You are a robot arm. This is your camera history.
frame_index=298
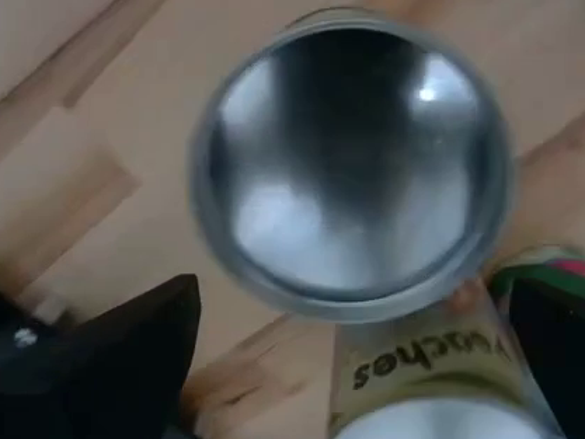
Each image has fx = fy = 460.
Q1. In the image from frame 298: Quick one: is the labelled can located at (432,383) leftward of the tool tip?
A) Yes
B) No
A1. B)

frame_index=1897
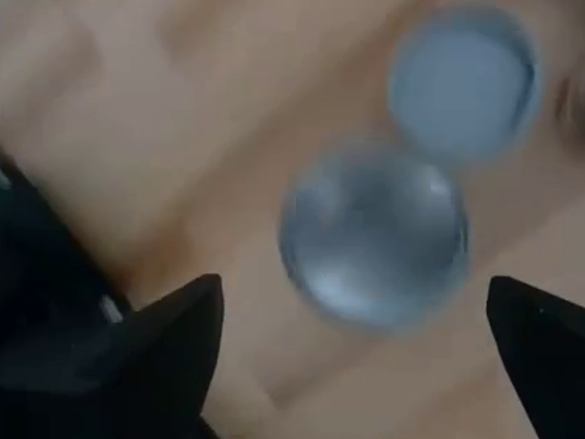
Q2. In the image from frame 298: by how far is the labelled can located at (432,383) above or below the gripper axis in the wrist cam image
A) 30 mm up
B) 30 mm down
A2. B)

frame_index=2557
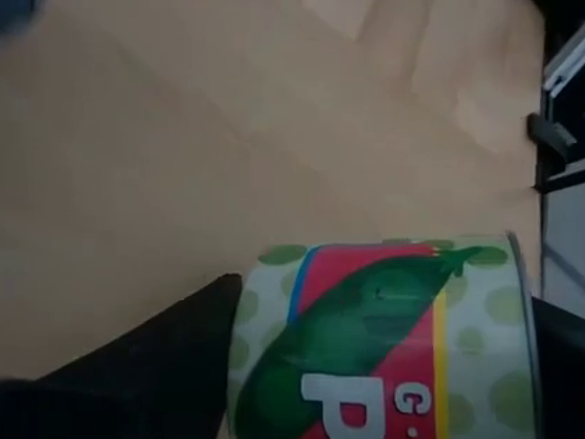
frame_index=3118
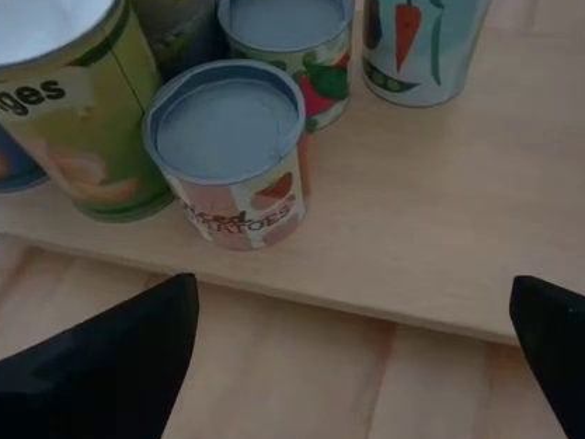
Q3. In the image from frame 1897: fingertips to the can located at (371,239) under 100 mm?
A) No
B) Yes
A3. B)

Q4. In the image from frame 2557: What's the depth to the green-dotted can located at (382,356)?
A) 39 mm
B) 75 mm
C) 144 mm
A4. B)

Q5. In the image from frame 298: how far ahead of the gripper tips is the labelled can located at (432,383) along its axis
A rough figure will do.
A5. 6 mm

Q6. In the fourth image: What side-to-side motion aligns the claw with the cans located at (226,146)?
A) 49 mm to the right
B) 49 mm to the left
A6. B)

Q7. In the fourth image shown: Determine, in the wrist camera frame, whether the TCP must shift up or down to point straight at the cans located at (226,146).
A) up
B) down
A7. A)

